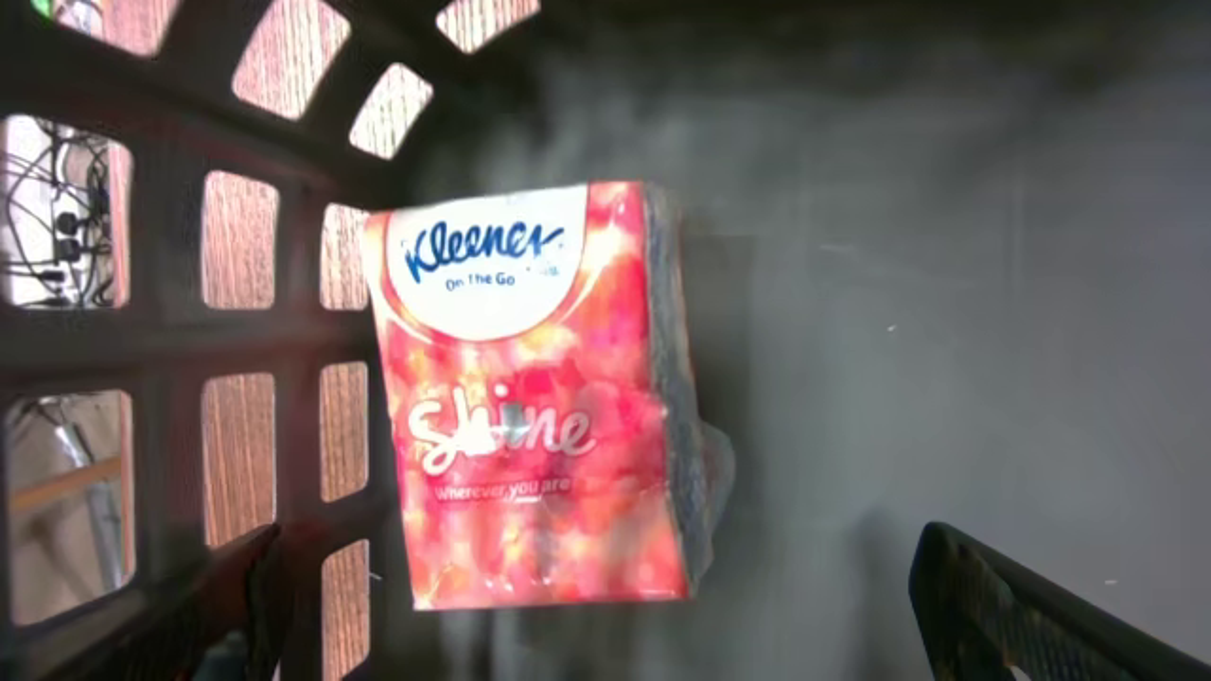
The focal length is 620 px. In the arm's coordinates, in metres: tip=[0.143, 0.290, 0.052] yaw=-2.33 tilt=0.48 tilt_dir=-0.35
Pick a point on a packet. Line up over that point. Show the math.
Packet: at (564, 479)
Spot straight below the gripper: (603, 554)
Offset right in the picture ≈ -0.005 m
Offset up in the picture ≈ 0.011 m
Picture right, in the arm's axes = (cos(yaw), sin(yaw)) = (cos(-2.33), sin(-2.33)) = (-0.688, -0.725)
Picture up, in the arm's axes = (-sin(yaw), cos(yaw)) = (0.725, -0.688)
Move = offset right × picture right + offset up × picture up = -0.005 × (-0.688, -0.725) + 0.011 × (0.725, -0.688) = (0.011, -0.004) m
Goal = tip + move = (0.143, 0.290) + (0.011, -0.004) = (0.154, 0.286) m
Distance to move = √(0.011² + (-0.004)²) = 0.012 m
Lined up before moving (within 0.02 m)? 0.012 < 0.02, so yes
